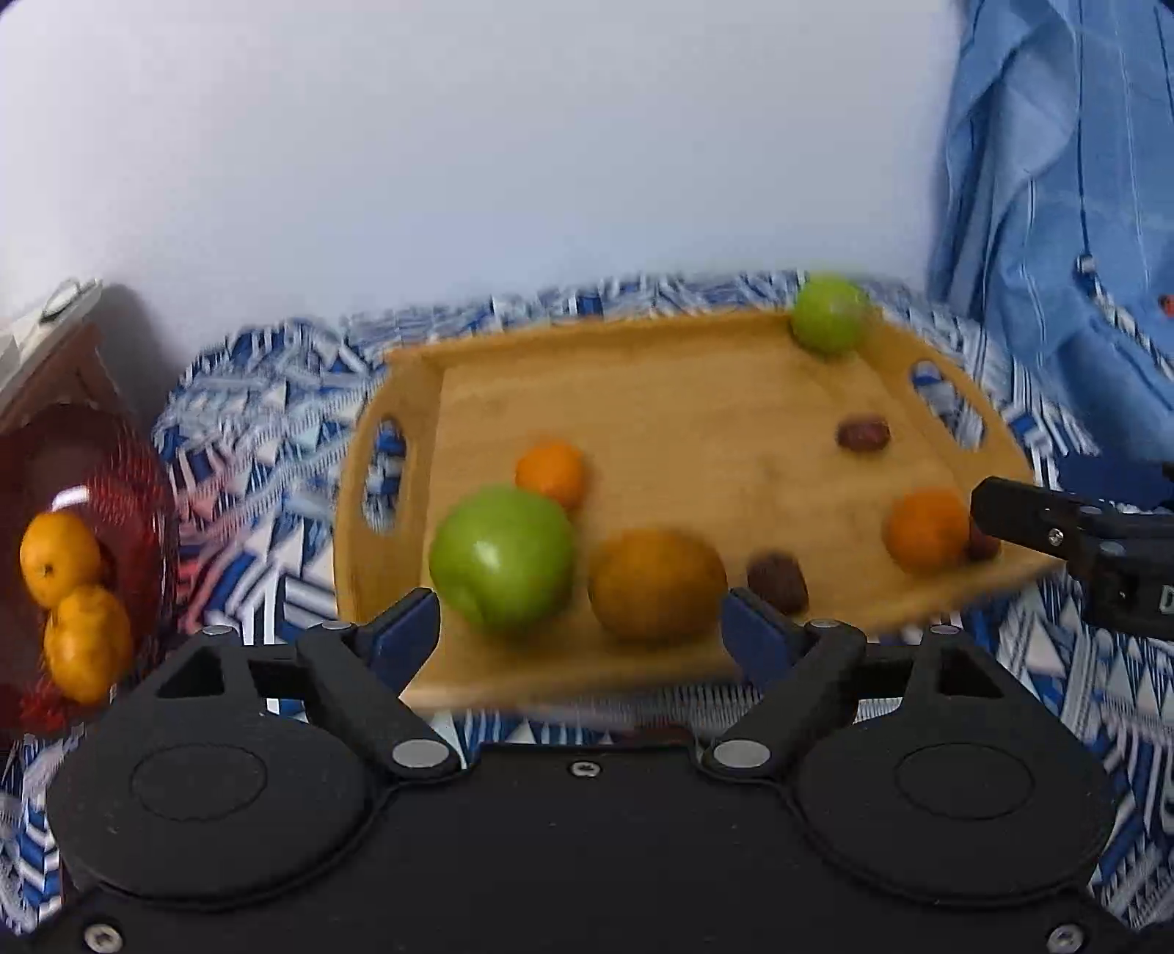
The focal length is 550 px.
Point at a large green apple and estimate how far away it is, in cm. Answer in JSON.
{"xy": [503, 548], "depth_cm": 19.0}
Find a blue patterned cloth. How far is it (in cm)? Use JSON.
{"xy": [250, 435], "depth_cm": 35.1}
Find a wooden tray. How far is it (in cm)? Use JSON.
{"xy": [703, 425], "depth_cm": 30.8}
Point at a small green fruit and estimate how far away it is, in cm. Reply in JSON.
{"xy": [829, 310], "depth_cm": 32.4}
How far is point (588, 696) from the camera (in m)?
0.188
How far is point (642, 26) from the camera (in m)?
0.360
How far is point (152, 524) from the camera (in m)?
0.244
